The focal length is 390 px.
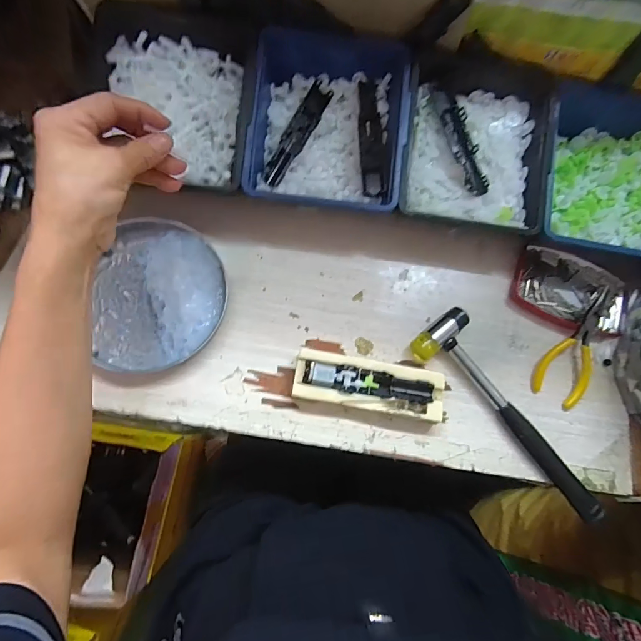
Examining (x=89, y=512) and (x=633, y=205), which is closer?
(x=633, y=205)

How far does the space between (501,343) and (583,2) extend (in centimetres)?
30.4

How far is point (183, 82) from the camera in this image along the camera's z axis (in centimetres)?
37.7

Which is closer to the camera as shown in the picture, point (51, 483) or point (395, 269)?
point (51, 483)

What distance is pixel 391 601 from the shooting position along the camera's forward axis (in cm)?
30.2

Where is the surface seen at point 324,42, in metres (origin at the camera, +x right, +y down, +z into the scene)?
(0.004, -0.293, 0.415)

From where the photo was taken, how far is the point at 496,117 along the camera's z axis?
0.41m

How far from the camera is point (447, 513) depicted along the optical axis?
0.42 meters

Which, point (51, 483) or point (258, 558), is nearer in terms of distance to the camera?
point (51, 483)

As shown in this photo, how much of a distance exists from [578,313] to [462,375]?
147mm

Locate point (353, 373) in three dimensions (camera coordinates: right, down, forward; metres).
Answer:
(0.030, 0.048, 0.358)

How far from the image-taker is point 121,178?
0.817 ft

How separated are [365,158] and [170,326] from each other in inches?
9.62

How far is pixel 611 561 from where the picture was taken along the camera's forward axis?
0.53 metres

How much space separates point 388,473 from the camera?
437mm

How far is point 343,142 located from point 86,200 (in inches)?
10.27

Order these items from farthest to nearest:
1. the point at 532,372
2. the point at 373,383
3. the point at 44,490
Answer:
the point at 532,372 > the point at 373,383 > the point at 44,490

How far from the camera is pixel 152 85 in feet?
1.22

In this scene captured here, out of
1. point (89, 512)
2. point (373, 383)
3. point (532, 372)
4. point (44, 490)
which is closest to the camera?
point (44, 490)

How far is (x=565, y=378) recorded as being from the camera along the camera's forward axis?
40.2 centimetres

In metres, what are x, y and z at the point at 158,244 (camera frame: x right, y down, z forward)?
(-0.157, -0.074, 0.382)

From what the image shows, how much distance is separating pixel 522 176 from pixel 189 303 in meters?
0.35

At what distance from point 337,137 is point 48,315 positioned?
309mm
